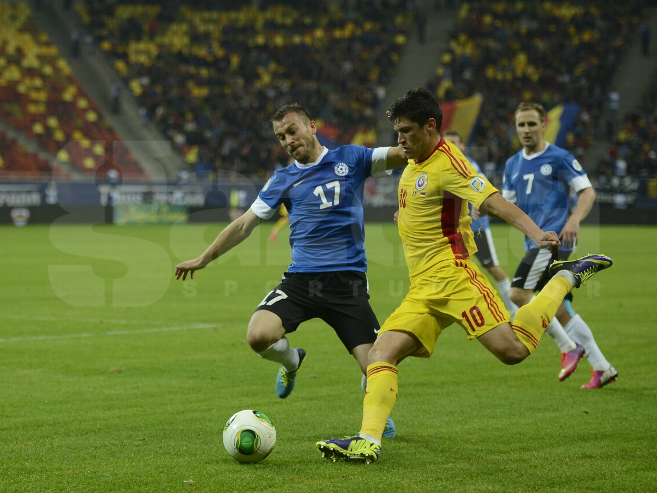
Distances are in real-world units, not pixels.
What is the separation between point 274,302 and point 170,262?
15.5m

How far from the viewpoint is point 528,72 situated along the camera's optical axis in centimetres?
4245

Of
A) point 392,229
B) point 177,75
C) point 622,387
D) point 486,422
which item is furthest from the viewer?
point 177,75

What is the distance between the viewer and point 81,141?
3923 centimetres

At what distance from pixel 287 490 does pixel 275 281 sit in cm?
1234

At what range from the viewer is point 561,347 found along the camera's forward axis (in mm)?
7986

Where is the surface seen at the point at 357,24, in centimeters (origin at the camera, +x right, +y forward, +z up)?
(161, 4876, 1241)

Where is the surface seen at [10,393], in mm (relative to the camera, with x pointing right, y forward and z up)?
(-2620, 7157, -1213)

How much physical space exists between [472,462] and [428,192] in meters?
1.62

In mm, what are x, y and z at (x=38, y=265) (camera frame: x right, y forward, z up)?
(-6603, 19800, -427)

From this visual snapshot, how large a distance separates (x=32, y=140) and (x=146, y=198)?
6.81 meters

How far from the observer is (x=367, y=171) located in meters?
6.30

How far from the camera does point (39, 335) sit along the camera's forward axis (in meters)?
10.4

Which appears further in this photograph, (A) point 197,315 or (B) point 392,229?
(B) point 392,229

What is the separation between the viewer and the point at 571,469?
492cm

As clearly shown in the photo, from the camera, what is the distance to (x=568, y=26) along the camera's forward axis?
43771 mm

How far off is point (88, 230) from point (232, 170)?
9746 millimetres

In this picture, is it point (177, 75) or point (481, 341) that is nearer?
point (481, 341)

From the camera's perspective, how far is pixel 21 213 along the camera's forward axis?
114ft

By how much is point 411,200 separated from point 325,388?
103 inches

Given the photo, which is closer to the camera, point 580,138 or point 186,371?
point 186,371

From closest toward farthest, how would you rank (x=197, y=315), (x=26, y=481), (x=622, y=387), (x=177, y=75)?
1. (x=26, y=481)
2. (x=622, y=387)
3. (x=197, y=315)
4. (x=177, y=75)

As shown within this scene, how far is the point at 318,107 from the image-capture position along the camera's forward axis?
144 feet
